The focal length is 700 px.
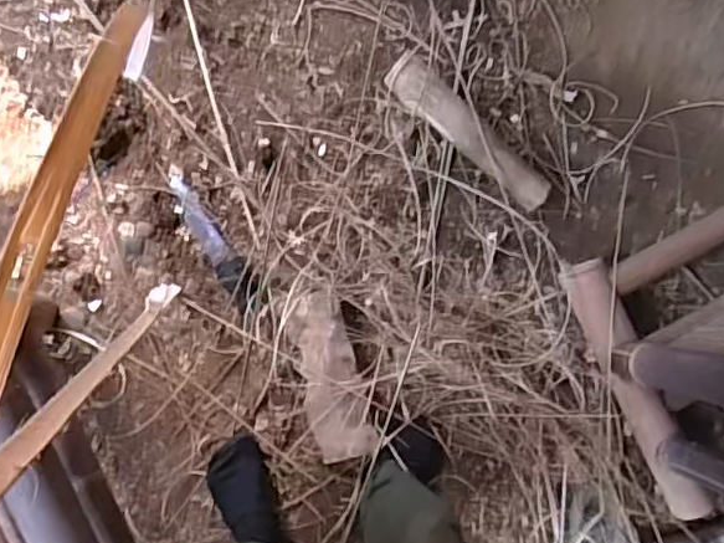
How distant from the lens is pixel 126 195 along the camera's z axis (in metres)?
1.20

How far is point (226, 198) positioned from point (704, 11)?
0.94 meters

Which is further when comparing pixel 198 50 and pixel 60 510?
pixel 198 50

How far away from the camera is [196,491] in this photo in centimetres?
119.1

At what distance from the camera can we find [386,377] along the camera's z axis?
1.21 meters

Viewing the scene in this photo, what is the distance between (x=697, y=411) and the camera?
4.223ft

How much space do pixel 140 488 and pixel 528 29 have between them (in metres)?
1.07

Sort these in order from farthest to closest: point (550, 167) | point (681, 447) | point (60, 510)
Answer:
point (550, 167), point (681, 447), point (60, 510)

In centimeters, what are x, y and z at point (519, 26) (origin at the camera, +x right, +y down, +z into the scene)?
(29.0, -45.0, 128.7)

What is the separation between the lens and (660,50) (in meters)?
1.30

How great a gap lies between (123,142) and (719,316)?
3.423 feet

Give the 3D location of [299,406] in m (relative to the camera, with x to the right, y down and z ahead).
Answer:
(-0.108, 0.235, 1.213)

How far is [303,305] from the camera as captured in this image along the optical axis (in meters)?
1.19

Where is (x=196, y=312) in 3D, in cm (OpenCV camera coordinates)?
(-28.7, 7.1, 120.8)

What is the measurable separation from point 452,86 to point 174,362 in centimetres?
69.2

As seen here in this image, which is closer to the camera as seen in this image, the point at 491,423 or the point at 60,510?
the point at 60,510

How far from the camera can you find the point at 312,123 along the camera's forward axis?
125.1 centimetres

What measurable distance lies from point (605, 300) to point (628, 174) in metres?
0.25

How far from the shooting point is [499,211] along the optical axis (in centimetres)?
127.1

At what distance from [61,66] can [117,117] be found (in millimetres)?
132

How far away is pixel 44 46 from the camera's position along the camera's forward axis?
1.20m

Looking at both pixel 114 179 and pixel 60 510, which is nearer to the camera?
pixel 60 510

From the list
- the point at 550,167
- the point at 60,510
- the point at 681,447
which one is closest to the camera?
the point at 60,510
